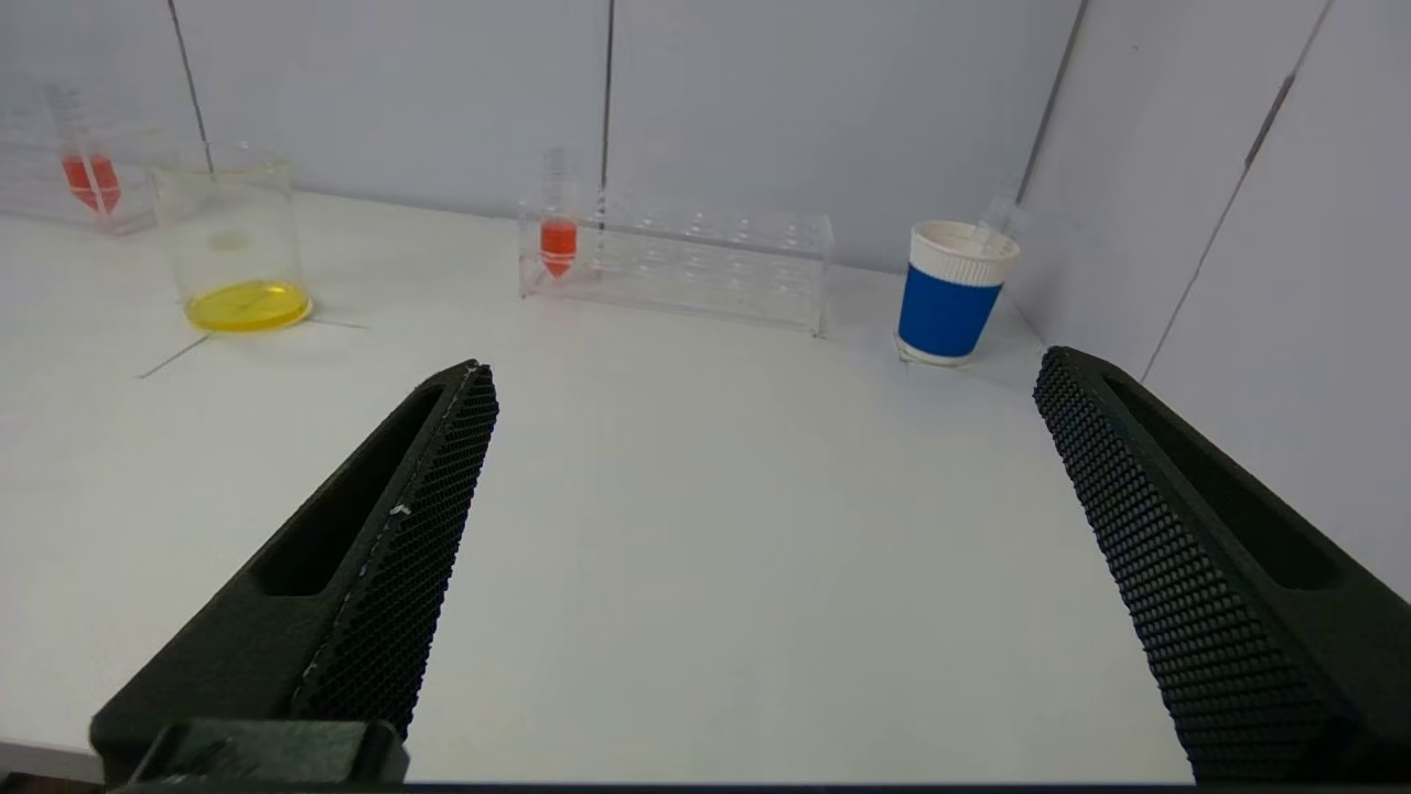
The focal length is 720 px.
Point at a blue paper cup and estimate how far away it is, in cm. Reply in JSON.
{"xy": [957, 271], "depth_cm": 49.6}
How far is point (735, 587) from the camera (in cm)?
32.2
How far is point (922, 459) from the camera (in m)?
0.429
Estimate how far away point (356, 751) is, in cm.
6.0
